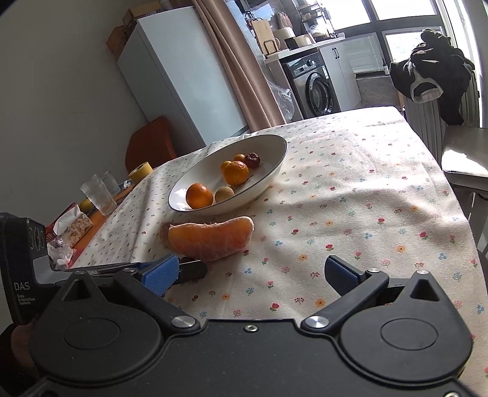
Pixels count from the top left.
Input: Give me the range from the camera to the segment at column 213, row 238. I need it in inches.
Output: 9.2 in
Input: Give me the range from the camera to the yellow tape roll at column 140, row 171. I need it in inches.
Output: 26.2 in
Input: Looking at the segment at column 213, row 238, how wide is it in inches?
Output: 1.6 in
